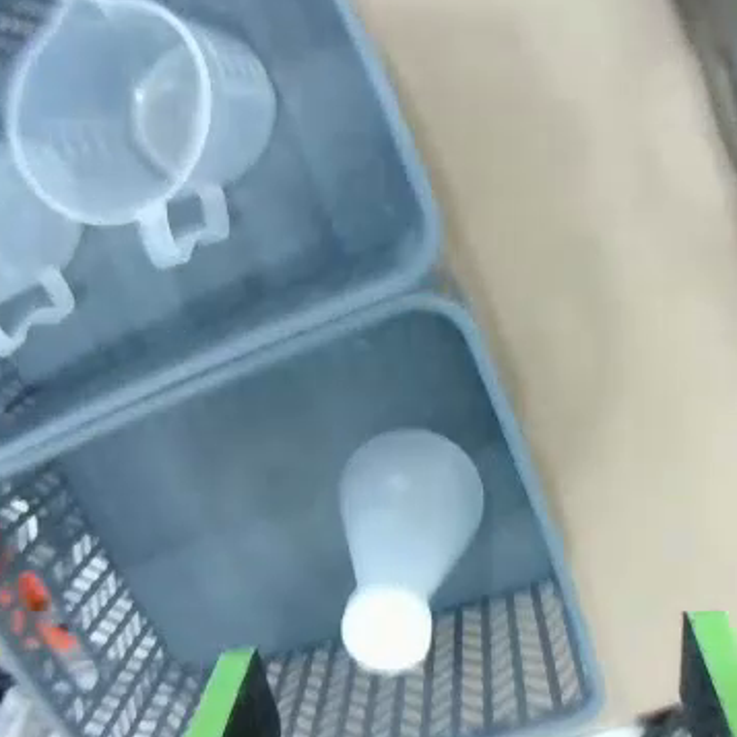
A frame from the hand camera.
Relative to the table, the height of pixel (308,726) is four inches.
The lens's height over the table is sixteen inches.
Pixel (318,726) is four inches above the table.
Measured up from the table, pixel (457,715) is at four inches.
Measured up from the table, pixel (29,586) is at four inches.
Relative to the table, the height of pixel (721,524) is zero inches.
